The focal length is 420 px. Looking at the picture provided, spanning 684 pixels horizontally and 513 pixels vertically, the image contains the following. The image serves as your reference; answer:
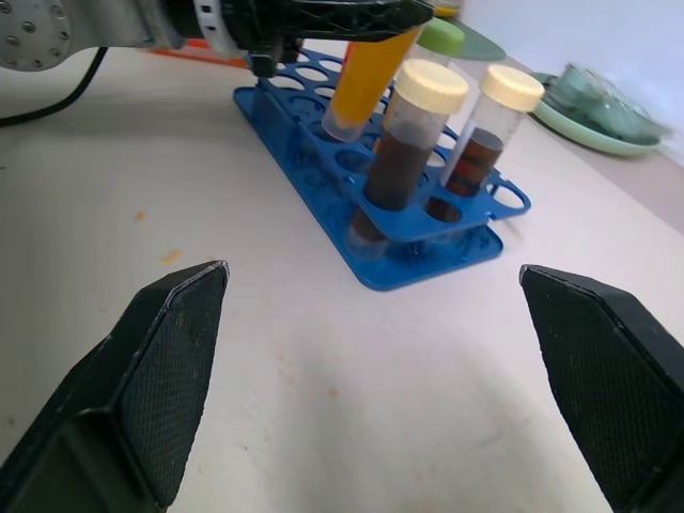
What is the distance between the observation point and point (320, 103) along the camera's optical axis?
31.1cm

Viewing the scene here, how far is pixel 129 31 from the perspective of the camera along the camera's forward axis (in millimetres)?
237

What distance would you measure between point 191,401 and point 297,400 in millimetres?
121

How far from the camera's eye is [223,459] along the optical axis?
0.542 ft

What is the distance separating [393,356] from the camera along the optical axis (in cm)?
22.3

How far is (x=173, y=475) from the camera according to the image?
70 mm

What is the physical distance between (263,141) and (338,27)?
0.414 feet

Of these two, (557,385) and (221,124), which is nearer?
(557,385)

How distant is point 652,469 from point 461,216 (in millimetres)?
212

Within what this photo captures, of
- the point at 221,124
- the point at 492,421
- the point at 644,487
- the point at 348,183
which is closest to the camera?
the point at 644,487

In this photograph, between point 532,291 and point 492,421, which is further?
point 492,421

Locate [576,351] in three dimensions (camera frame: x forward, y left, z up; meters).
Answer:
(0.079, -0.045, -0.018)

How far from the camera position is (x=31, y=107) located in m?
0.285

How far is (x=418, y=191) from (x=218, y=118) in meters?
0.181

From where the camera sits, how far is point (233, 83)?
0.388 meters

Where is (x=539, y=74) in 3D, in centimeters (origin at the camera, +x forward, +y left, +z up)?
(58.9, -28.5, 25.5)

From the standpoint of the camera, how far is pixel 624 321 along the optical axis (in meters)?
0.069

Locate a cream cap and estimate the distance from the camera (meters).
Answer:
[432, 87], 0.193 meters
